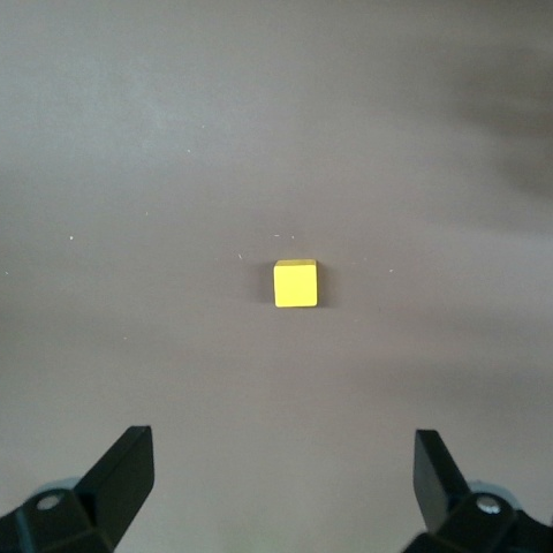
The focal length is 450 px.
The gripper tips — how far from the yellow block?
Approx. 0.359 m.
